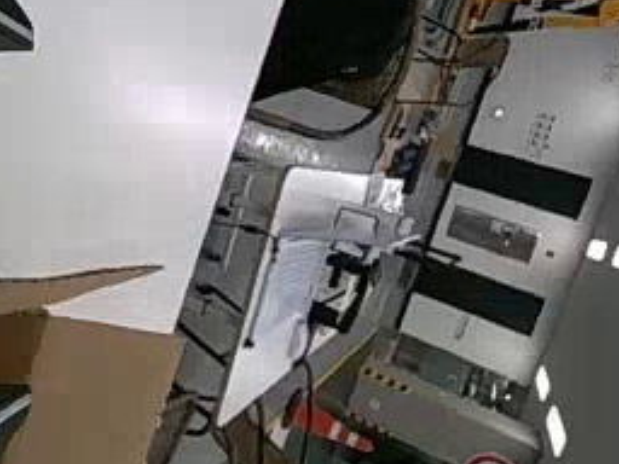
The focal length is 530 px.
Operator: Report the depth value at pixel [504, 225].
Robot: Close to 919.5cm.
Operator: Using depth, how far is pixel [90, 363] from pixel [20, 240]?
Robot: Around 13.5cm, point to point.
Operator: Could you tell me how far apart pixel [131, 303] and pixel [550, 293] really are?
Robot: Straight line: 954.4cm.
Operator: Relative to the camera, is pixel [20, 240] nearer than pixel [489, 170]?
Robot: Yes
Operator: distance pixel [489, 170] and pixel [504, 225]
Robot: 98.8cm
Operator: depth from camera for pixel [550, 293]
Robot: 902.4cm or so.
